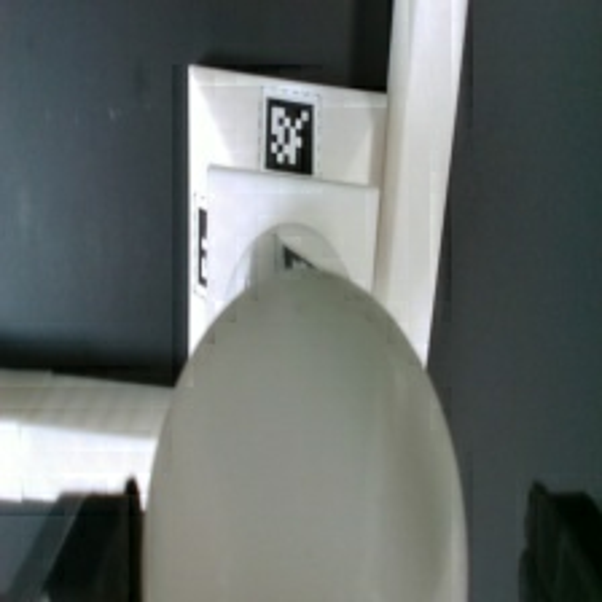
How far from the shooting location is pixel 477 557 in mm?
242

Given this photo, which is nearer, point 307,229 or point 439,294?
point 307,229

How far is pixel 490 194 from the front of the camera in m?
0.205

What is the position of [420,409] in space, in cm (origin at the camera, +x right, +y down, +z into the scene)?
(2.0, 1.1, 7.5)

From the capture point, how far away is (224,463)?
0.069m

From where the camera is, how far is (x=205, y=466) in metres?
0.069

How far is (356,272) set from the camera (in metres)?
0.139

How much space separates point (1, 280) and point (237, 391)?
17.8cm

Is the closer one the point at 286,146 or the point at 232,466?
the point at 232,466

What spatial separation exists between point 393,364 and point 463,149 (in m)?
0.146

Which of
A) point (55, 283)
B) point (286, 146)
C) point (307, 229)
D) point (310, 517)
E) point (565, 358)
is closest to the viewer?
point (310, 517)

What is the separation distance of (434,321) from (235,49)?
12.1 cm

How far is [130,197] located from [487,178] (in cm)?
16.7

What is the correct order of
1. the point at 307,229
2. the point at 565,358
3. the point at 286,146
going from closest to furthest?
the point at 307,229 → the point at 286,146 → the point at 565,358

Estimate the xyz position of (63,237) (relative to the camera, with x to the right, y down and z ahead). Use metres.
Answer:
(-0.110, -0.015, 0.193)

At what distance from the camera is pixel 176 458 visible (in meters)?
0.072

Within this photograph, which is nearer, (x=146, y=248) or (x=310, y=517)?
(x=310, y=517)

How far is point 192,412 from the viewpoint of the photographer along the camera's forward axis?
72 millimetres

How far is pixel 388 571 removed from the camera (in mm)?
66

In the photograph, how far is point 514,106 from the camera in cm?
19.9

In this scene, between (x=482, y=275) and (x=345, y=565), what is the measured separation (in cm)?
17.1

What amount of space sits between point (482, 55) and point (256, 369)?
0.545 feet

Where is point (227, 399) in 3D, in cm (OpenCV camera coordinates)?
(-1.3, 1.0, 7.1)
